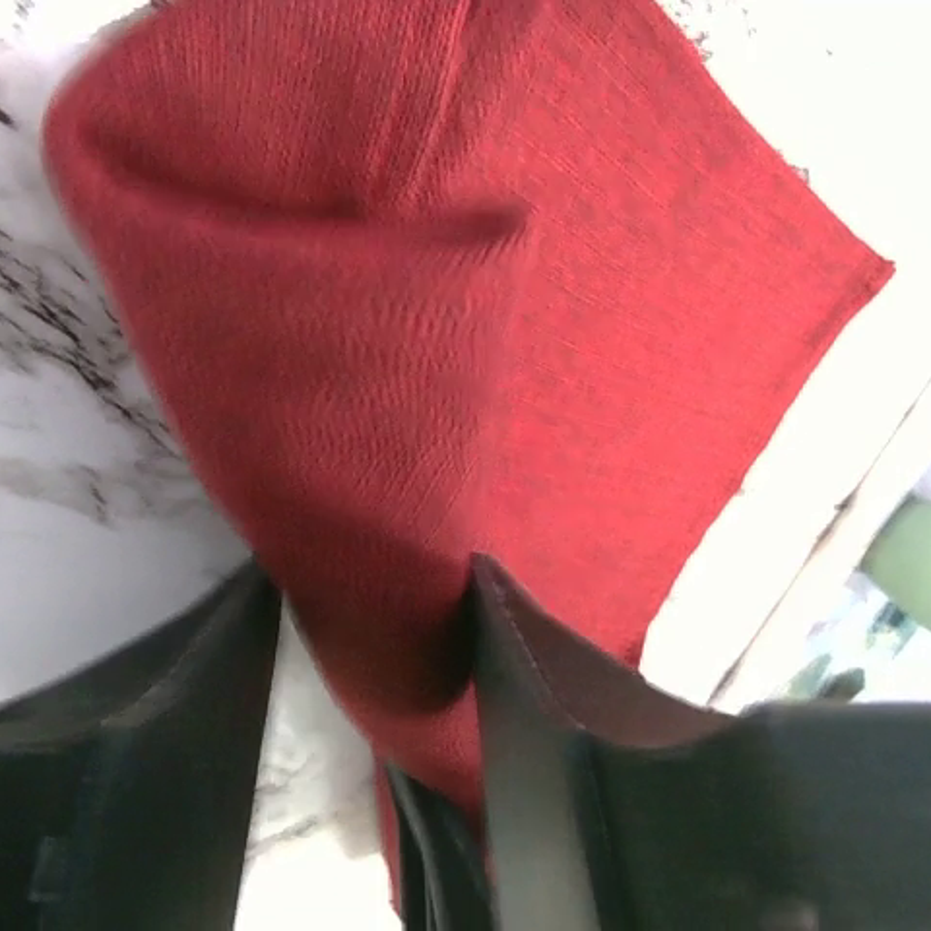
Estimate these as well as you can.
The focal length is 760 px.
**From the tips of the fingers, how far is it to the dark red napkin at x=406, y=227?**
6.5 centimeters

